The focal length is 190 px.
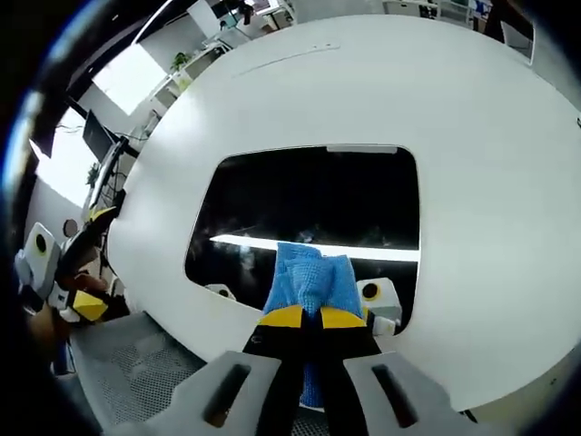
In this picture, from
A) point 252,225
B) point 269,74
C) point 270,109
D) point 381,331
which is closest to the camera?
point 381,331

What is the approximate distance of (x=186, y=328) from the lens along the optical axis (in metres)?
0.164

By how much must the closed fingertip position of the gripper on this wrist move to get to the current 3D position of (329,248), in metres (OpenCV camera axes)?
(0.010, -0.035, 0.013)

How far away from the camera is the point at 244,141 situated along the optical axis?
0.752ft

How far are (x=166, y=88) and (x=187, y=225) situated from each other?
484.0 cm

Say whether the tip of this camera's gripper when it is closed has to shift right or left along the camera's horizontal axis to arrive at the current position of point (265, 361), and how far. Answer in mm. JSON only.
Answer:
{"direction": "left", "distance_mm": 24}

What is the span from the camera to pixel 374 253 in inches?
5.04

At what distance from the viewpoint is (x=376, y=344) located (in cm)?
6.6

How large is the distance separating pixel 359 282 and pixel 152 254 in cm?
28.4

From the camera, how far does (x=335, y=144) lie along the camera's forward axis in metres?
0.175

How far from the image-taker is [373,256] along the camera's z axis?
0.418 ft

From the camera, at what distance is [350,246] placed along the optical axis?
13.6cm

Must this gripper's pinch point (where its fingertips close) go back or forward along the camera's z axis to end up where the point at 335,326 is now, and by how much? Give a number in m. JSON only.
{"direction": "back", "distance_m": 0.046}

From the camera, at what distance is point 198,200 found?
0.221 meters

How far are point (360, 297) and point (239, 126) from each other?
0.879ft

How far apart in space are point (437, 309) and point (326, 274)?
0.296 feet

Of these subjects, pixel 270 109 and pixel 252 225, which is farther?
pixel 270 109

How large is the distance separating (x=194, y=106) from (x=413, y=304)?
0.570 metres

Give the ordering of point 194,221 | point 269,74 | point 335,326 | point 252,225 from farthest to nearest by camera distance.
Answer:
point 269,74 → point 194,221 → point 252,225 → point 335,326

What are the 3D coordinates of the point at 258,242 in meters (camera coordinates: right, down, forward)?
(-0.037, 0.019, 0.164)

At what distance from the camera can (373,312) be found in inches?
4.47

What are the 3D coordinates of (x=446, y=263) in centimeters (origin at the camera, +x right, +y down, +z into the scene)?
(10.9, 3.2, 11.0)

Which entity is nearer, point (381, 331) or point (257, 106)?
point (381, 331)

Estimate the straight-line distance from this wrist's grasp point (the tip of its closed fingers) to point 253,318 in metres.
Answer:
0.061

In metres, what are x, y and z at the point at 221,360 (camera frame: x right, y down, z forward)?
(-0.029, 0.051, 0.052)

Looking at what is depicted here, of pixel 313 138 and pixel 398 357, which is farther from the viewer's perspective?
pixel 313 138

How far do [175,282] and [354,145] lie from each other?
0.253m
